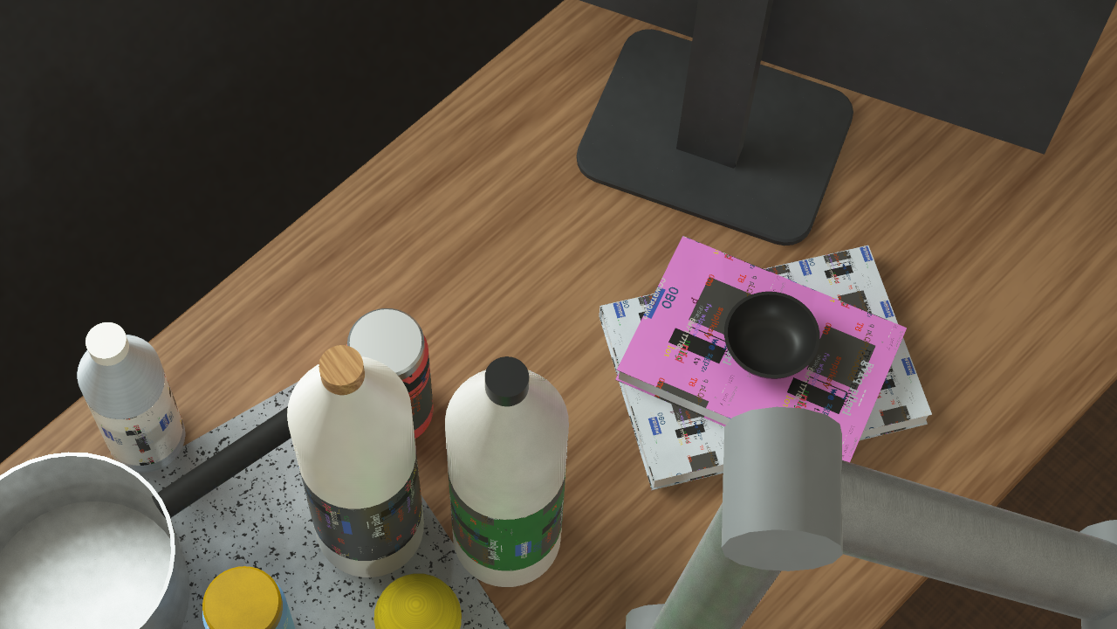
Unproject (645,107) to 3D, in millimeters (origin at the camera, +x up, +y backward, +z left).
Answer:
(187, -1777, -79)

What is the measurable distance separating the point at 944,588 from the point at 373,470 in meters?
1.22

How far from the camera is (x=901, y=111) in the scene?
1.79 meters

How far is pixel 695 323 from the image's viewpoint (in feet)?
5.40

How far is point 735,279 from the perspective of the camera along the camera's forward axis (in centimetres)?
166.5

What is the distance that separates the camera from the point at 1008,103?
1.57 metres

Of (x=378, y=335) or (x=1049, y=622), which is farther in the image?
(x=1049, y=622)

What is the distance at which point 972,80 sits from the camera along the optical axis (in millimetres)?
1558

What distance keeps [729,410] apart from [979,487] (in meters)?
0.22

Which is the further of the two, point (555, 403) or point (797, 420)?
point (555, 403)

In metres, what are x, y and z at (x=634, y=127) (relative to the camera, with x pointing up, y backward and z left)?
(0.168, -1.767, -0.069)

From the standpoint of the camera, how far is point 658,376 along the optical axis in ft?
5.33

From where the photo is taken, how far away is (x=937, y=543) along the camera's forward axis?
3.583 ft

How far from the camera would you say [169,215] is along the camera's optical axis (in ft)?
6.44

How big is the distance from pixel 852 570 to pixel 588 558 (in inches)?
8.44

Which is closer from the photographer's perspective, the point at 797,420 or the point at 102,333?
the point at 797,420

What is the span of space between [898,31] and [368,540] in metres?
0.57
